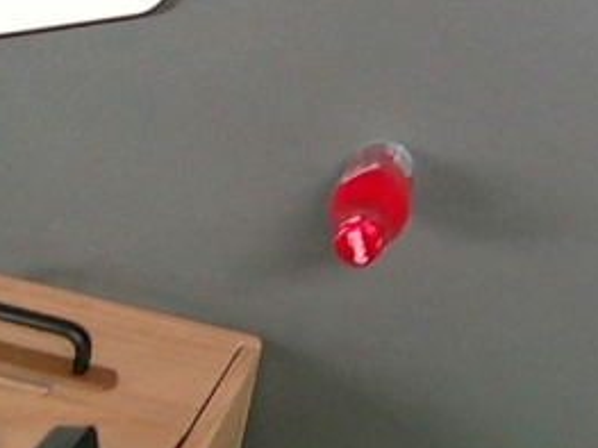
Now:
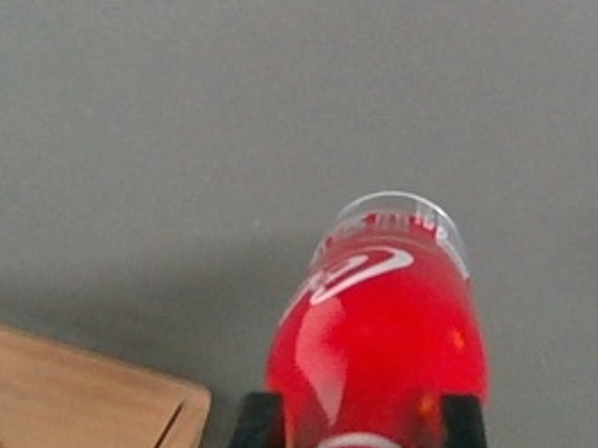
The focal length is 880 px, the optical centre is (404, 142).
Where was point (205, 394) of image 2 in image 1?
[257, 340]
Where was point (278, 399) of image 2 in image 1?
on the gripper
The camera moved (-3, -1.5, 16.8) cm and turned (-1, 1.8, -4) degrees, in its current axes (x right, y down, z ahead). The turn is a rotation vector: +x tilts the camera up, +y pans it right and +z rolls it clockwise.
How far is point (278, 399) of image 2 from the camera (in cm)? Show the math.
In image 1: it moves with the camera, so can't triangulate
Depth ≈ 14.7 cm
